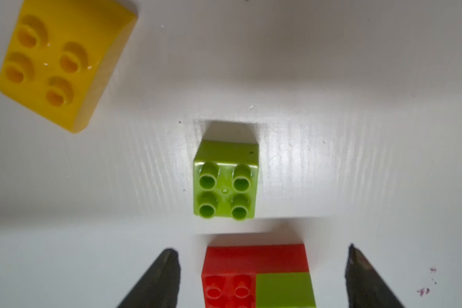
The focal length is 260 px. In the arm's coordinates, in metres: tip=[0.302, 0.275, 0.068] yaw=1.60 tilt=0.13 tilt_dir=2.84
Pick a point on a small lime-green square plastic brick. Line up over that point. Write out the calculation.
Small lime-green square plastic brick: at (226, 162)
Spot straight below the gripper: (260, 193)
Offset right in the image ≈ -0.016 m
Offset up in the image ≈ 0.018 m
Image right, in the arm's axes = (cos(yaw), sin(yaw)) = (cos(1.60), sin(1.60)) = (-0.029, 1.000)
Image up, in the arm's axes = (-sin(yaw), cos(yaw)) = (-1.000, -0.029)
Move = offset right × image right + offset up × image up = -0.016 × (-0.029, 1.000) + 0.018 × (-1.000, -0.029) = (-0.018, -0.017) m
New position = tip + move = (0.302, 0.275) + (-0.018, -0.017) = (0.284, 0.258) m
Distance to move = √((-0.018)² + (-0.017)²) = 0.025 m
Lined up before moving (within 0.02 m)? 0.025 ≥ 0.02, so no
